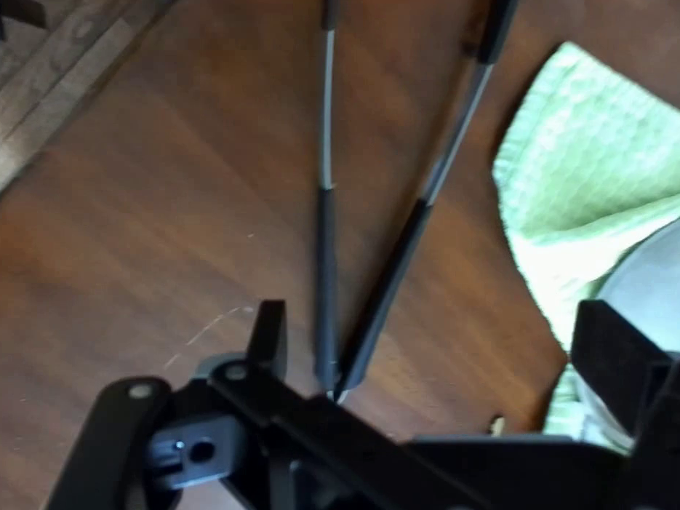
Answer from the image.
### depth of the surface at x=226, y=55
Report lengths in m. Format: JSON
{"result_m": 0.27}

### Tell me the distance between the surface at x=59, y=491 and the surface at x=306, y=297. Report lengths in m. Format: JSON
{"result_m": 0.24}

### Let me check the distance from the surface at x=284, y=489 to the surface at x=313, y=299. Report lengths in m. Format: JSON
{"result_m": 0.23}

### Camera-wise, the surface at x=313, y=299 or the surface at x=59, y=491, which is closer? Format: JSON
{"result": "surface at x=59, y=491"}

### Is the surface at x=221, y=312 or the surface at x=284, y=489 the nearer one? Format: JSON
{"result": "surface at x=284, y=489"}

